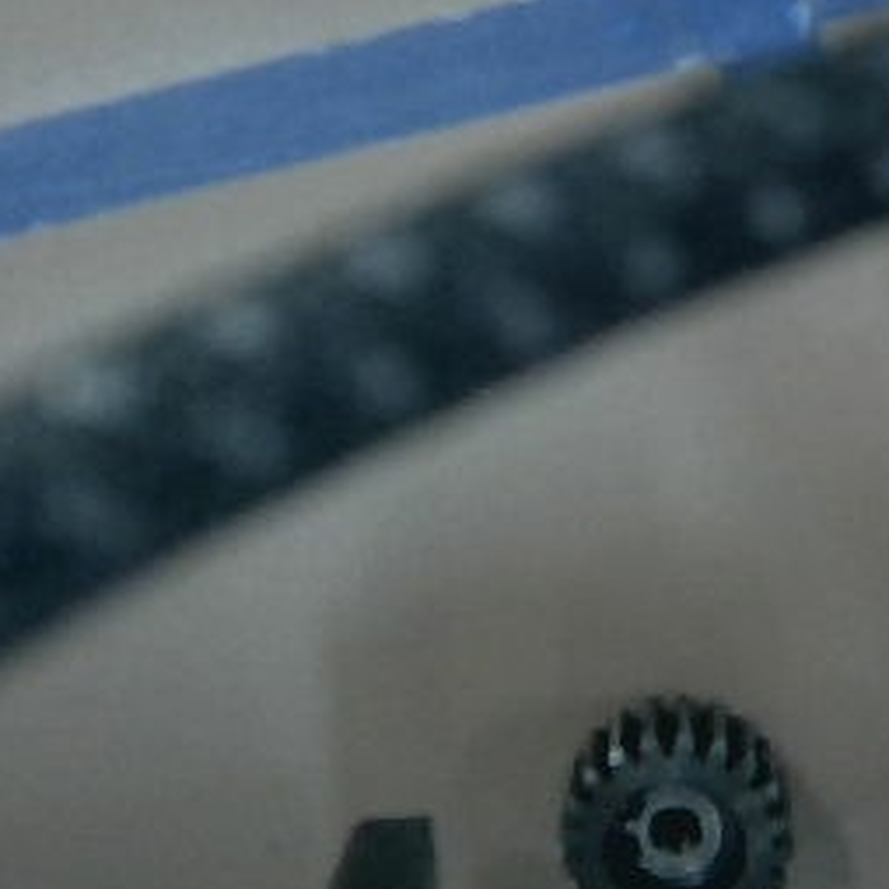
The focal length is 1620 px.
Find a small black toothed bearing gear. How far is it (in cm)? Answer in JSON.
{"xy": [677, 803], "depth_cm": 15.2}
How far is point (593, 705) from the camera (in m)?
0.158
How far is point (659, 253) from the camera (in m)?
0.154
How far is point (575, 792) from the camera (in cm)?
15.3
